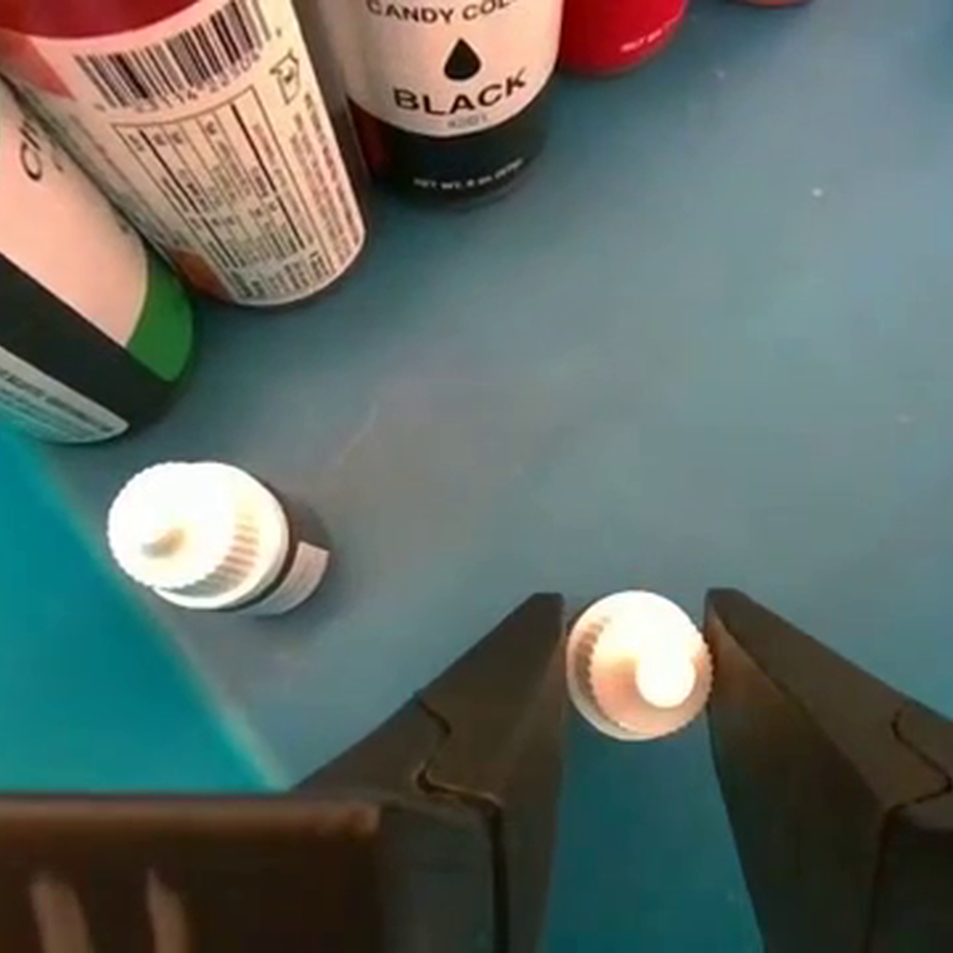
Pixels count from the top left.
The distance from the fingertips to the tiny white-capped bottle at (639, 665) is 0.7 in.
